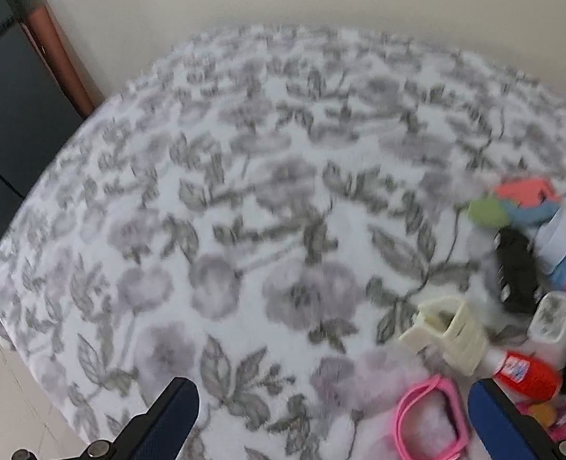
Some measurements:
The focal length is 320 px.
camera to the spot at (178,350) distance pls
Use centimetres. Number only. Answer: 24.2
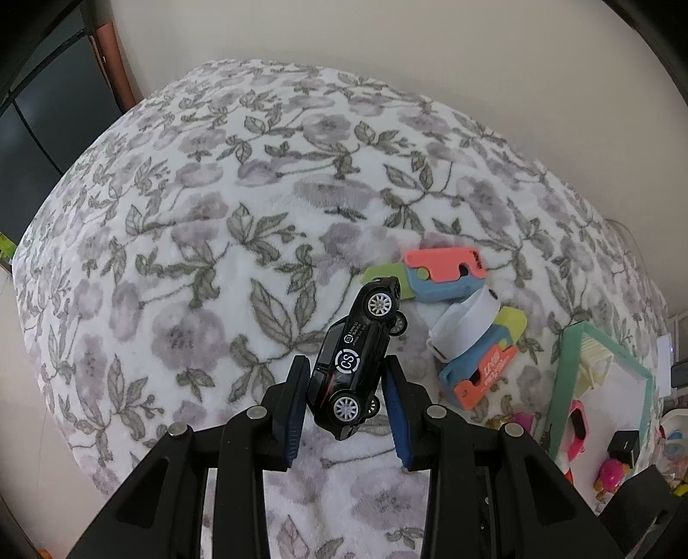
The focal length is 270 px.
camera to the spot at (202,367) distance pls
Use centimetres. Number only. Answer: 18.0
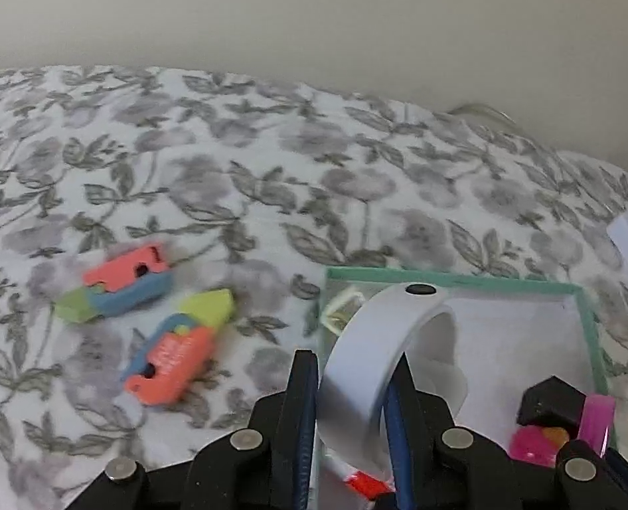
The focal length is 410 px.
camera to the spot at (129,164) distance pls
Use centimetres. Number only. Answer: 37.9
